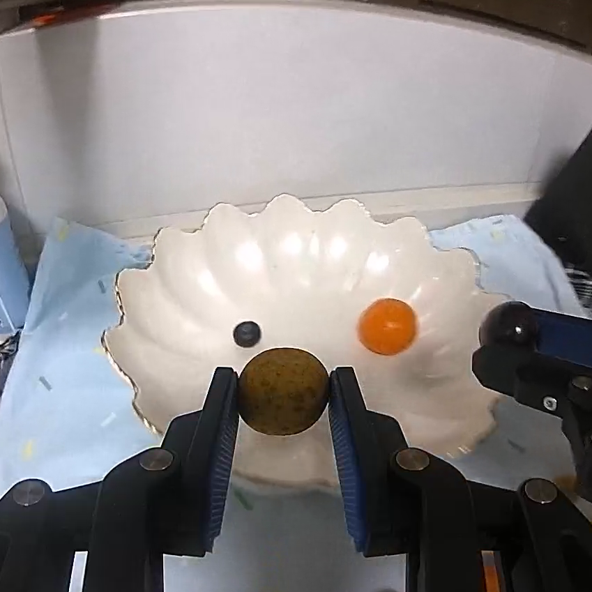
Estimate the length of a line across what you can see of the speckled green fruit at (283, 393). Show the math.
True span ≈ 2.5 cm
Opposite edges: (283, 348), (283, 436)
Span in the image = 436 - 348 = 88 px
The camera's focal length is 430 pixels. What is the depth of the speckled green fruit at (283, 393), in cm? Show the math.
Depth = focal length * true span / span in the image = 430 * 2.5 / 88 = 12.2 cm
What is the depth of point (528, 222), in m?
0.50
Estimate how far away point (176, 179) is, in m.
0.37
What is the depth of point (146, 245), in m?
0.39
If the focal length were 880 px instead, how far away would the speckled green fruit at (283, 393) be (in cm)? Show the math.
Depth = focal length * true span / span in the image = 880 * 2.5 / 88 = 25.0 cm
